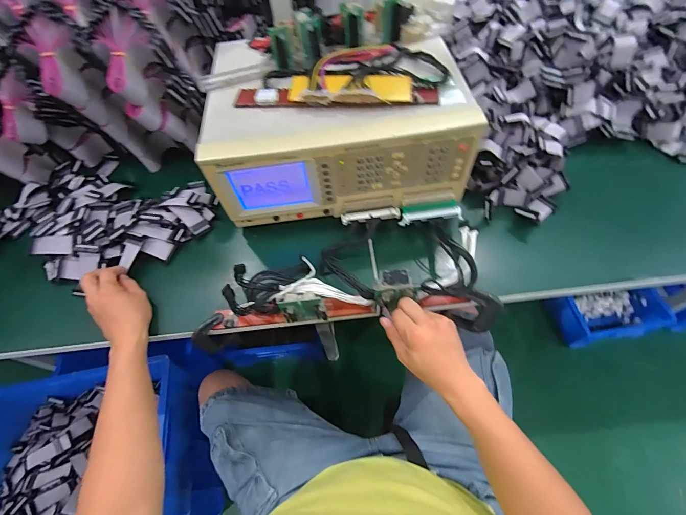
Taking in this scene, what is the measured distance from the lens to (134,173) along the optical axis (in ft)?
2.458

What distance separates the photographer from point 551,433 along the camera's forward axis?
1.168m

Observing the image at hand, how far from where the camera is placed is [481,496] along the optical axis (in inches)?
18.49

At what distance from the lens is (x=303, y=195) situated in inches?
22.34

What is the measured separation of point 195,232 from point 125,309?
18.6cm

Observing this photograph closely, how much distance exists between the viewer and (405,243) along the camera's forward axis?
609 mm

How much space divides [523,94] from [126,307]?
84.2 centimetres

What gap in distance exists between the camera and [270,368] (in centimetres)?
127.1

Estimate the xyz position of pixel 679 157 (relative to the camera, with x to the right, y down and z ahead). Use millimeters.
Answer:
(666, -198, 649)

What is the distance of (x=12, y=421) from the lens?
858 millimetres

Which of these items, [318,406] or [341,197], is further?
[318,406]

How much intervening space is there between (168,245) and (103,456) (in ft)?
1.109

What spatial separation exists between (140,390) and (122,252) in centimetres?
27.3

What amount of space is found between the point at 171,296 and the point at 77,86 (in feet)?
1.206

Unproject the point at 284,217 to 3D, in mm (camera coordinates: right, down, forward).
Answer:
(-109, -75, 608)

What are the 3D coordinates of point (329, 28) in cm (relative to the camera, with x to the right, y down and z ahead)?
(-2.4, -39.9, 57.1)

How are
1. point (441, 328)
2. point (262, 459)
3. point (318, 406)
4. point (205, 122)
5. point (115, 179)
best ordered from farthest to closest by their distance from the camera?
point (318, 406)
point (115, 179)
point (262, 459)
point (205, 122)
point (441, 328)

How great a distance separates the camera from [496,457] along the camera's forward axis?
1.276 ft

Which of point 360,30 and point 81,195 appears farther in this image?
point 81,195

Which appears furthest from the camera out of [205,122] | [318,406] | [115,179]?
[318,406]

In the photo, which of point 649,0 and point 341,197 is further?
point 649,0

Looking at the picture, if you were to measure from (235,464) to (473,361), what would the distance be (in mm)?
480

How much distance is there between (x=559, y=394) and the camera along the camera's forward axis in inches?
47.74
